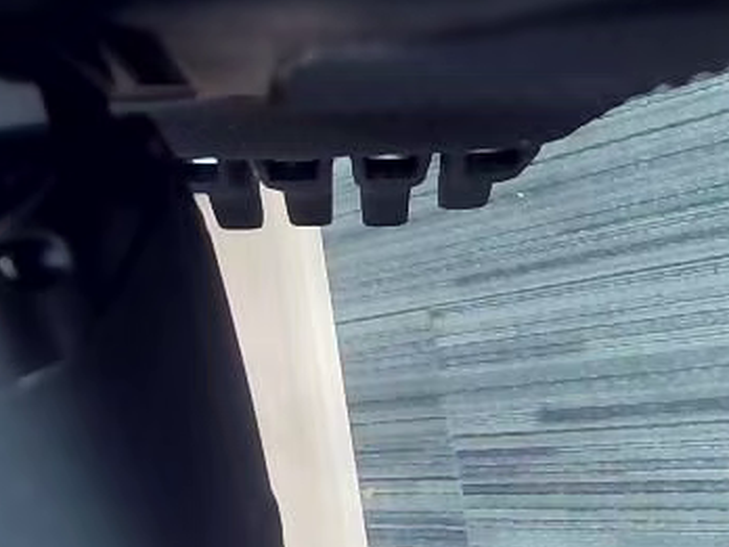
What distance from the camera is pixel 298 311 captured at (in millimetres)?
671

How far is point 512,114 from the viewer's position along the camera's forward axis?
0.068 meters

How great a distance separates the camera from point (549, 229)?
0.601 metres

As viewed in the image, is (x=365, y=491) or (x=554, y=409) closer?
(x=554, y=409)

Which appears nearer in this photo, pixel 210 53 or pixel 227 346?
pixel 210 53

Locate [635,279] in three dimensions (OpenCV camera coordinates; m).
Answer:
(0.237, 0.006, 0.571)

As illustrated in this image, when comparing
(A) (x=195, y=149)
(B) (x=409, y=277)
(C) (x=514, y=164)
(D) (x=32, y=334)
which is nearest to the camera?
(D) (x=32, y=334)

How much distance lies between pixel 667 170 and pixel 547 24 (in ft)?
1.861

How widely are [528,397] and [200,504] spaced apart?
22.91 inches

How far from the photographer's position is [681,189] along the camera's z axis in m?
0.556

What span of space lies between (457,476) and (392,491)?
0.077 metres

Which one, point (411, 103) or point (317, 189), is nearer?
point (411, 103)

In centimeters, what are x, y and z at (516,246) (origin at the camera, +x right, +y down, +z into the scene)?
(14.4, -2.5, 61.6)

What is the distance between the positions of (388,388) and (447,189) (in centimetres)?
56.8

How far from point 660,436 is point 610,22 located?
0.588 m

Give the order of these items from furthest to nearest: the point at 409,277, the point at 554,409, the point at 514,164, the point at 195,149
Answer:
the point at 409,277
the point at 554,409
the point at 514,164
the point at 195,149

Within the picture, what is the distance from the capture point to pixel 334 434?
678mm

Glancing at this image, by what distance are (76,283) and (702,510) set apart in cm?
62.3

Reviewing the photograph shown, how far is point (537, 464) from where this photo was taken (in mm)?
609

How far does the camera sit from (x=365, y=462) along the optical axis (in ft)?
2.257

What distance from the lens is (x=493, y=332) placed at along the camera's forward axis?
626 millimetres

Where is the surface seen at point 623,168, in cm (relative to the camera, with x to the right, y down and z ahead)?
(22.6, -9.1, 57.4)

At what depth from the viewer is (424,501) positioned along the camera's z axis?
66.0cm
